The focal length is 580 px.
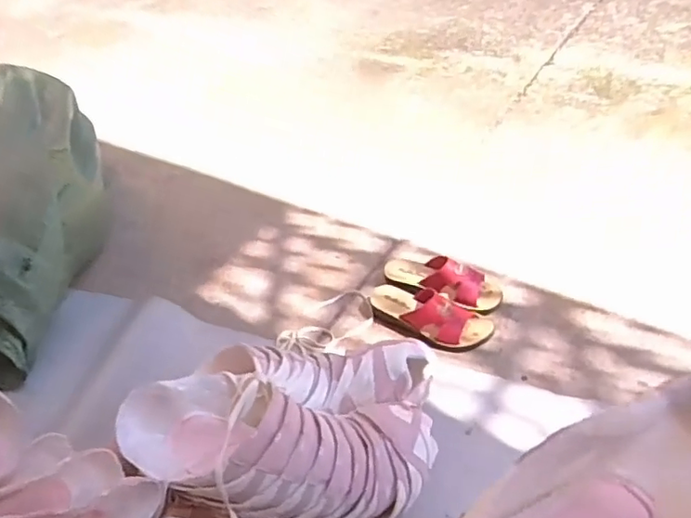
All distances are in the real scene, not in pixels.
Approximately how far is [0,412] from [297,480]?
1.905ft

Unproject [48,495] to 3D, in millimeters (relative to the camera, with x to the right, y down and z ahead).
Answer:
(-340, 271, 663)

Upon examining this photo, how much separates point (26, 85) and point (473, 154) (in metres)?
1.185

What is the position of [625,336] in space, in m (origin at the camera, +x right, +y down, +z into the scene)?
(0.492, 0.136, 1.006)

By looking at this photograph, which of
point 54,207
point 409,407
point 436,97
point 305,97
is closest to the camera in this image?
point 409,407

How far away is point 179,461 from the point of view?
0.691m

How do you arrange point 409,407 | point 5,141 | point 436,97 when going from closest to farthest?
point 409,407, point 5,141, point 436,97

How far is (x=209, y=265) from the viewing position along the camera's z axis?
4.055 feet

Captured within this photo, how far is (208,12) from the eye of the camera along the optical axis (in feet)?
7.670

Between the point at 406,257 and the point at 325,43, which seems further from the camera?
the point at 325,43

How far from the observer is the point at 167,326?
1090 millimetres

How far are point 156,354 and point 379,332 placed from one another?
41.0 centimetres

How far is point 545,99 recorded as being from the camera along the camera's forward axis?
5.314 ft

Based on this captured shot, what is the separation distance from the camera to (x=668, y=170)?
145.5cm

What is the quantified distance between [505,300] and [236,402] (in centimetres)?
56.3

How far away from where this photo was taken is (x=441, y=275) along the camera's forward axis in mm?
1063

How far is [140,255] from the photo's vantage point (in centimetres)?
122.9

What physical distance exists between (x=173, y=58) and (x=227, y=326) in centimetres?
142.9

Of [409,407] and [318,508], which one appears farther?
[409,407]

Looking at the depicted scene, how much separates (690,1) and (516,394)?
1.798 meters

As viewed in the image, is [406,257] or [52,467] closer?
[52,467]

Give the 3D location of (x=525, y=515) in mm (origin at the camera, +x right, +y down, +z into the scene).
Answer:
(96, 137, 307)

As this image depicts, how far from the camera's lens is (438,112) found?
5.664ft
